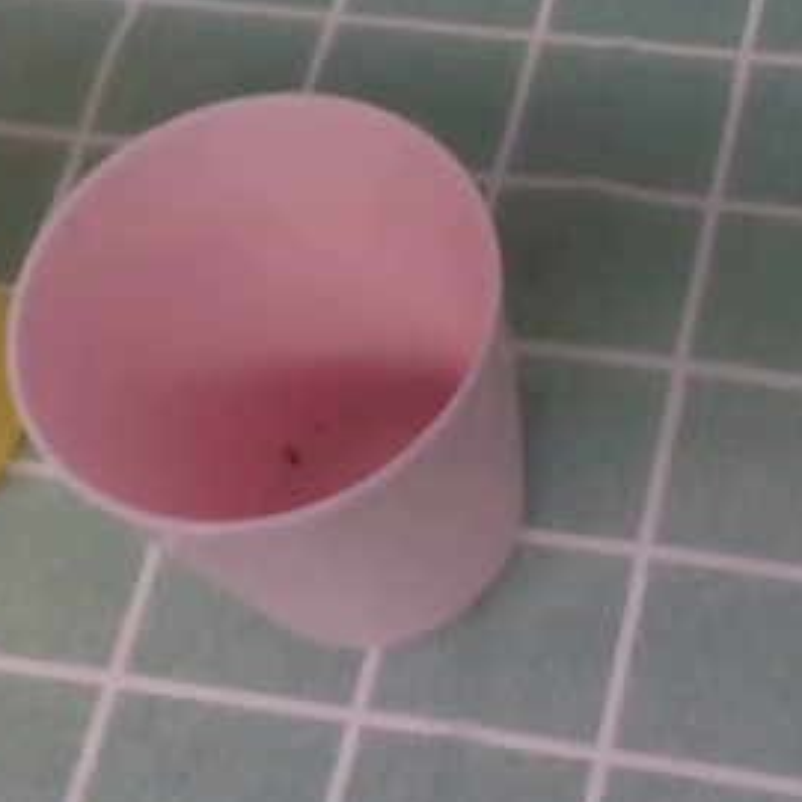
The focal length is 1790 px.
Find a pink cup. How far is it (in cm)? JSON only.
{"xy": [265, 363], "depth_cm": 35.3}
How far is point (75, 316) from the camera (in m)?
0.298
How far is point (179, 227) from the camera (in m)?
0.318
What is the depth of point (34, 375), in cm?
28.1
